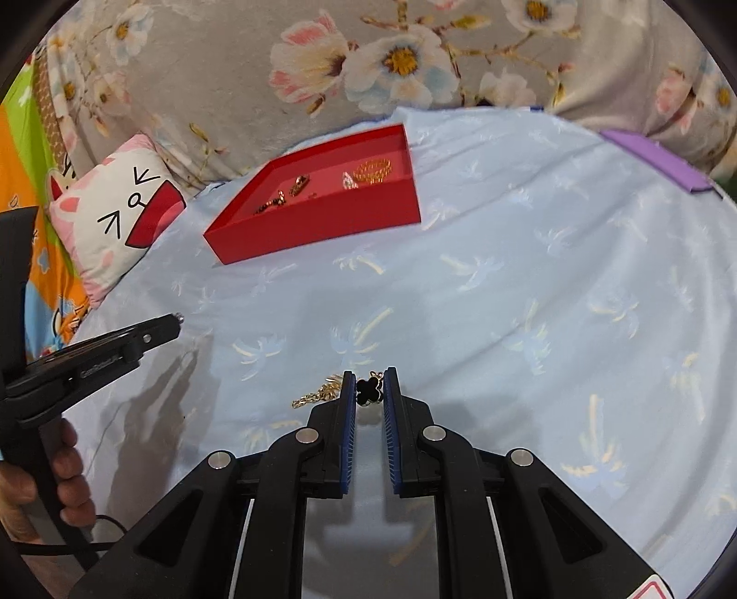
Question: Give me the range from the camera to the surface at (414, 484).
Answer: 6.1 centimetres.

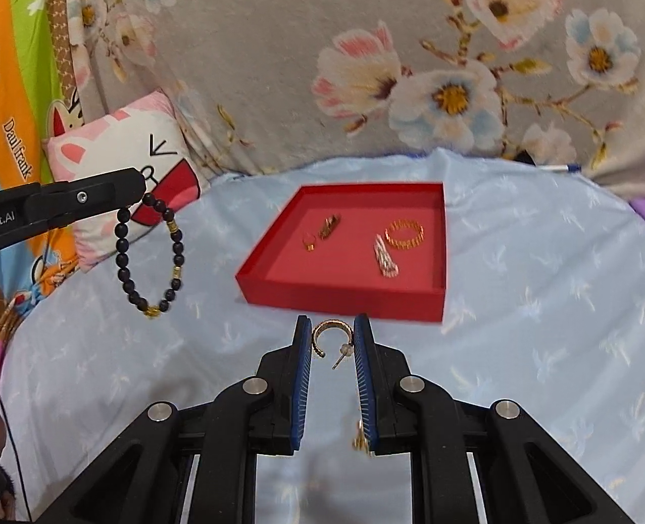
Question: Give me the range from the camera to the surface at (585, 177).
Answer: 44.3 centimetres.

